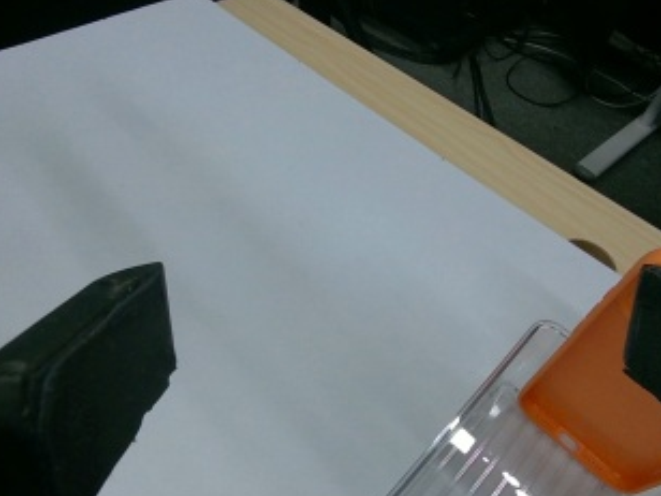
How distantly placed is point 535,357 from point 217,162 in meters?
0.291

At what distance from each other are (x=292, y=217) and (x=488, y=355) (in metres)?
0.176

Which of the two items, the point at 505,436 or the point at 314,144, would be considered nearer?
the point at 505,436

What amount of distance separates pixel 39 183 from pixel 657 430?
0.448m

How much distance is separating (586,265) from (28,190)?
0.439 meters

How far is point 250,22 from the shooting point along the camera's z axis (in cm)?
57.7

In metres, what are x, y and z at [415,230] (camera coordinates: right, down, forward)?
(0.067, -0.013, 0.363)

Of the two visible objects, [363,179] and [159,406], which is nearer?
[159,406]

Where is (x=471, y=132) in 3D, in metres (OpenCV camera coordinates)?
(0.144, -0.118, 0.468)

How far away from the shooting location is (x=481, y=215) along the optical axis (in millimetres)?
373

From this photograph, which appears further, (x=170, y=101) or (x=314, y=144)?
(x=170, y=101)

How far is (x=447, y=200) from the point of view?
1.256 ft

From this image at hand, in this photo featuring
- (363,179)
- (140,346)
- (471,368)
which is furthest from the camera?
(363,179)

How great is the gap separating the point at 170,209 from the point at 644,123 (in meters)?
1.568

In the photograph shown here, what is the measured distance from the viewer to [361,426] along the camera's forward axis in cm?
27.4

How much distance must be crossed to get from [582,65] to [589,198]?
1373mm

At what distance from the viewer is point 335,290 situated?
329 millimetres

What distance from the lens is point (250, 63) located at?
0.493 m

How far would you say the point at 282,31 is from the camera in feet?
1.867

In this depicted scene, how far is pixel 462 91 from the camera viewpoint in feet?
5.047

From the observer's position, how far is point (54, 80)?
46.7 cm

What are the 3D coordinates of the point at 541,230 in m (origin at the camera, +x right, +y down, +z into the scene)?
(0.170, -0.014, 0.364)

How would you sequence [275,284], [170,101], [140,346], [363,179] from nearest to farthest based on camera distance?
[140,346] < [275,284] < [363,179] < [170,101]
